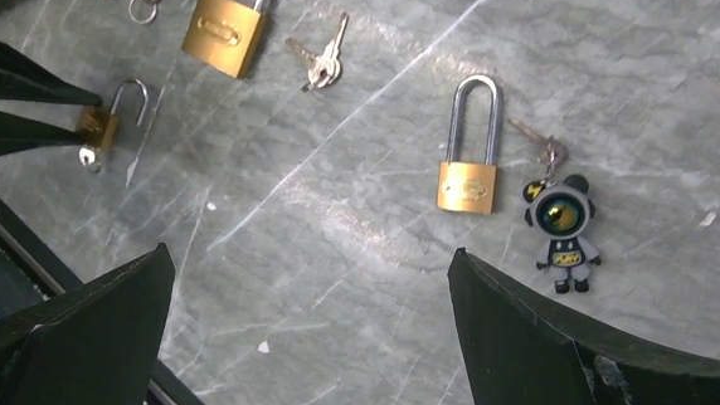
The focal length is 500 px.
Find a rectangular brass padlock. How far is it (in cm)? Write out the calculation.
Pixel: (225, 28)
Opposite edges: (211, 64), (236, 2)
Size in pixels = sqrt((236 - 211)^2 + (64 - 2)^2) = 67 px
Real size: about 4.4 cm
Distance = focal length * real size / size in pixels = 500 * 4.4 / 67 = 32.8 cm
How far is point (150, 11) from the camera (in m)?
0.38
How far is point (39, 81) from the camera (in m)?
0.35
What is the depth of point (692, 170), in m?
0.23
